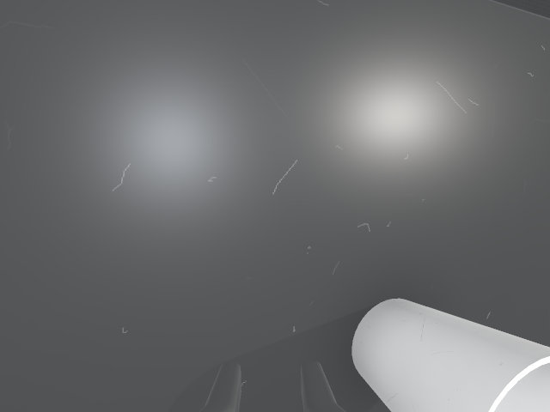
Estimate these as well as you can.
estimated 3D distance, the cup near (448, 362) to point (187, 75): 18.7 centimetres
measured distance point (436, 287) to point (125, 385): 20.4 centimetres
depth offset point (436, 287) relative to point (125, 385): 7.3 centimetres
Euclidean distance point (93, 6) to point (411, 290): 24.5 centimetres
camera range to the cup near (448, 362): 21.8 centimetres
